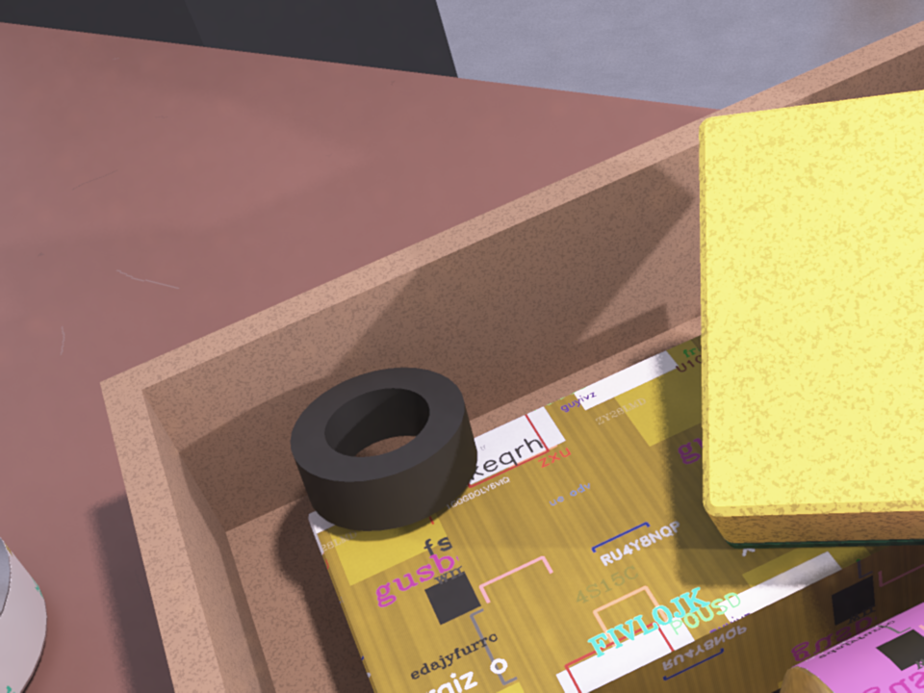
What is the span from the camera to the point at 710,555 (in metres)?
0.351

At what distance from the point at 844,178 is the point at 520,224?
0.370ft

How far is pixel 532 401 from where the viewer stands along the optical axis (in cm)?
46.2

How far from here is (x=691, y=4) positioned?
2334 millimetres

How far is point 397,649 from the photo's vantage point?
1.162 feet

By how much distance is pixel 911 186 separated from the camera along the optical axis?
1.089 feet

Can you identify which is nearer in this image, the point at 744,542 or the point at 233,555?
the point at 744,542

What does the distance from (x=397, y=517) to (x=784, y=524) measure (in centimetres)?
11.1

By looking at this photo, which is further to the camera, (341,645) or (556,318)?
(556,318)

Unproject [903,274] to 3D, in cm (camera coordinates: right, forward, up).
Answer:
(10.8, 32.4, 1.8)

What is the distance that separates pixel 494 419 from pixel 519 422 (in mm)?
56

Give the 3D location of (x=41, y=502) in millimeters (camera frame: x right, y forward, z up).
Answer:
(-155, 490, -58)

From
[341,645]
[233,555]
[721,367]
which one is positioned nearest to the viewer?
[721,367]

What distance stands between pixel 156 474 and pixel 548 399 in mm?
145

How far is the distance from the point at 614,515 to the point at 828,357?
79 millimetres

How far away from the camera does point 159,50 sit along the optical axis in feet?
2.363

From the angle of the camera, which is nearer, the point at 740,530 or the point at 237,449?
the point at 740,530

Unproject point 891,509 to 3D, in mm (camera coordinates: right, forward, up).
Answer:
(99, 306, -38)

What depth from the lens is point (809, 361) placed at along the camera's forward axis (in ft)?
1.063

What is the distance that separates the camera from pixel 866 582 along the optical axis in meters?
0.345

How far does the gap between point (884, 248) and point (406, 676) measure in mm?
164

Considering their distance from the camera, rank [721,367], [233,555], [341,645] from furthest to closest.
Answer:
1. [233,555]
2. [341,645]
3. [721,367]

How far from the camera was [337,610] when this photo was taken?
1.373ft
